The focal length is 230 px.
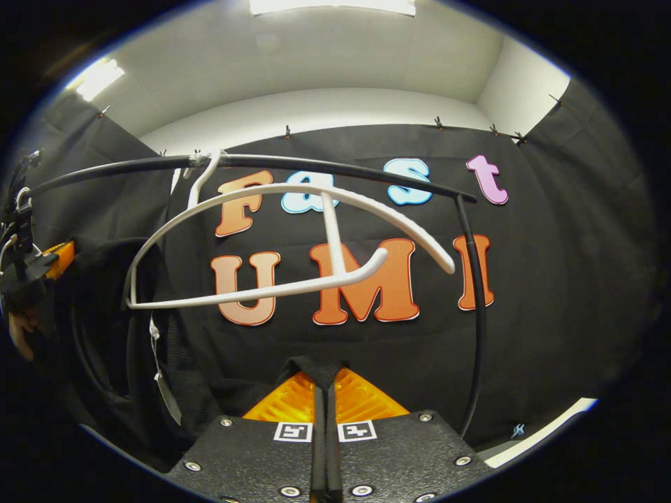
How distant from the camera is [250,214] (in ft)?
3.017

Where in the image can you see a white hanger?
(291, 237)

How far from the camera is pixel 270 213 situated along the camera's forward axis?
911 mm

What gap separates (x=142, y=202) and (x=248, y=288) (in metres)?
0.755

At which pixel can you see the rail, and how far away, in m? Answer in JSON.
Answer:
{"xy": [319, 166], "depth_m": 0.273}

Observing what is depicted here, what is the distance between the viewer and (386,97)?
54.77 inches

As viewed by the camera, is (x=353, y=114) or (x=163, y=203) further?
(x=353, y=114)

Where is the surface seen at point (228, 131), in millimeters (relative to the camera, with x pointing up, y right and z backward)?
(1009, -765, -1279)

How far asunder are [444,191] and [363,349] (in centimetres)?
64.0

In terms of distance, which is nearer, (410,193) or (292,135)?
(410,193)

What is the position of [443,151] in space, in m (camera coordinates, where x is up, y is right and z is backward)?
(0.515, 0.500, -0.843)

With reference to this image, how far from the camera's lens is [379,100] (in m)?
1.375

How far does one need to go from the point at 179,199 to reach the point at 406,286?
119.6 centimetres

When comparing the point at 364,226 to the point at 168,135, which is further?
the point at 168,135

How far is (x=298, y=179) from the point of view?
92.3cm

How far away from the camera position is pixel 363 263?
811mm

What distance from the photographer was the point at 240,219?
908 mm

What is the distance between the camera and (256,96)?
148.9 centimetres

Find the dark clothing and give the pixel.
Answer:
(117, 335)

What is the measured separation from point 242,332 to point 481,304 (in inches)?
33.14

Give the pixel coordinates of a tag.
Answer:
[166,395]
